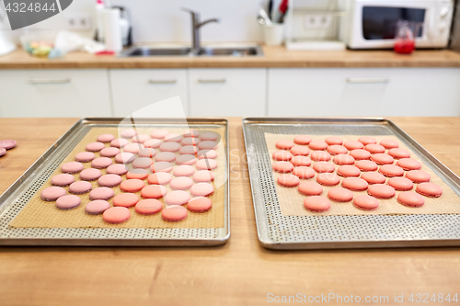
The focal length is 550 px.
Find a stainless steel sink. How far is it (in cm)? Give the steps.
Position in the image: (189, 51)
Edges: (120, 54), (261, 51)
Size in pixels = √((261 − 120)² + (54 − 51)²) = 141 px
Physical size ≈ 82.4 cm
Depth = focal length × physical size ÷ size in pixels = 550 × 82.4 ÷ 141 = 321.4 cm
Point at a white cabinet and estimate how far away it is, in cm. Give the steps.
Position in the image: (227, 92)
Edges: (189, 92), (265, 92)
Size in pixels = 265 − 189 = 76 px
Physical size ≈ 37.8 cm
Depth = focal length × physical size ÷ size in pixels = 550 × 37.8 ÷ 76 = 273.6 cm
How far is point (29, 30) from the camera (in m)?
3.206
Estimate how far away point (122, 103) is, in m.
2.767
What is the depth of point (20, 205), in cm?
141.1
